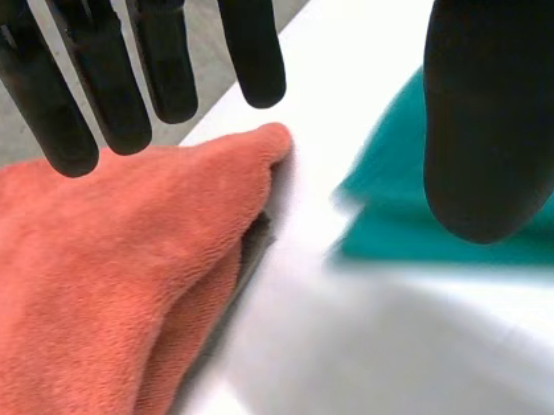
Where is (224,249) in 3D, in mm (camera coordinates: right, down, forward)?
(-30, 23, 286)

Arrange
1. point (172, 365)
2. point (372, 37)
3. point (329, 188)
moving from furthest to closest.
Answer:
point (372, 37)
point (329, 188)
point (172, 365)

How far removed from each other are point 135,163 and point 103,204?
0.212ft

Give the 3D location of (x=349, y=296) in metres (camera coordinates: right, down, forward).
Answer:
(0.035, 0.044, 0.258)

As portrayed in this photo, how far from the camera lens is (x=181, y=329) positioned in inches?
10.72

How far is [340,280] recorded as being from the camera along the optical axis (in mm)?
269

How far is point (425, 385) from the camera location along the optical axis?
20.0cm

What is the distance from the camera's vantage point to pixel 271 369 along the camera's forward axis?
0.843 feet

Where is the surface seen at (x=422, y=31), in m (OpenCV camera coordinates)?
(0.110, -0.134, 0.403)

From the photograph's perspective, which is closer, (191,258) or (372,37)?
(191,258)

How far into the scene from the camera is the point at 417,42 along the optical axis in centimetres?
39.6

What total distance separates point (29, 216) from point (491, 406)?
0.885 feet

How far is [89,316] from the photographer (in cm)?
24.9

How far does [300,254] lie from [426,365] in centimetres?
11.6

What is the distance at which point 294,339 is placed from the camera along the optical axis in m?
0.262

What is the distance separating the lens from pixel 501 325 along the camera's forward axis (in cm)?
19.8

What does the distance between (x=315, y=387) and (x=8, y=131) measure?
20.05 inches

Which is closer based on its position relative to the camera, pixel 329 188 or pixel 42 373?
pixel 42 373

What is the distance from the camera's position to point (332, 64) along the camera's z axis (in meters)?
0.484

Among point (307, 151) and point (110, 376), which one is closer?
point (110, 376)

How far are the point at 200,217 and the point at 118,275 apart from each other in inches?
2.26

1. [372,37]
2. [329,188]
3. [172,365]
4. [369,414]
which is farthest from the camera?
[372,37]

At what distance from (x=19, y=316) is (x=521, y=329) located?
0.752 feet
